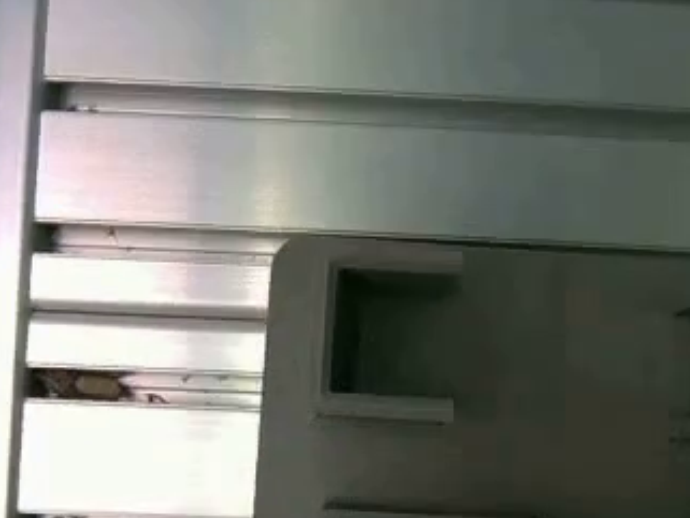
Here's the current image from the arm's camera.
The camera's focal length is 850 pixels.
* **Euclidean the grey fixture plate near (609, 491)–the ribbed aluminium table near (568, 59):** 12 cm
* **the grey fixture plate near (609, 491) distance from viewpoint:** 22 cm
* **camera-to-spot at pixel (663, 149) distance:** 24 cm
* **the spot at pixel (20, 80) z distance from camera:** 25 cm
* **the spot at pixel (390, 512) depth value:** 22 cm
